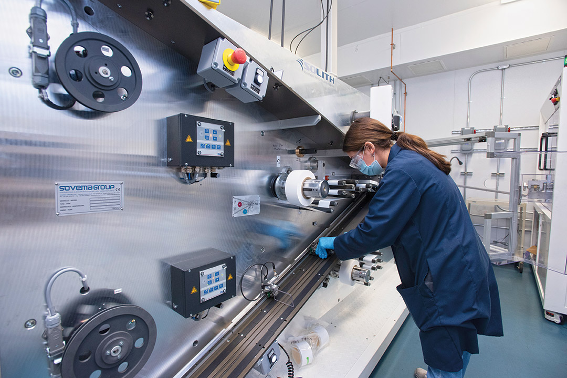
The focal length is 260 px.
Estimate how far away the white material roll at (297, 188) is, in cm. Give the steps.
Opposite edges: (299, 169), (300, 206)
True size ≈ 17.0 cm
Size in the image = √((300 − 299)² + (206 − 169)²) = 37 px
Distance from the camera = focal length × true size / size in the image = 260 × 17.0 / 37 = 119.5 cm
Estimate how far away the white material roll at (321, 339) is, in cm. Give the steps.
Opposite edges: (316, 325), (324, 347)
True size ≈ 13.2 cm
Size in the image = √((324 − 316)² + (347 − 325)²) = 23 px
Distance from the camera = focal length × true size / size in the image = 260 × 13.2 / 23 = 149.2 cm
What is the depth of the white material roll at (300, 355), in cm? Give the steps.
Opposite edges: (298, 342), (305, 365)
True size ≈ 12.5 cm
Size in the image = √((305 − 298)² + (365 − 342)²) = 24 px
Distance from the camera = focal length × true size / size in the image = 260 × 12.5 / 24 = 135.4 cm
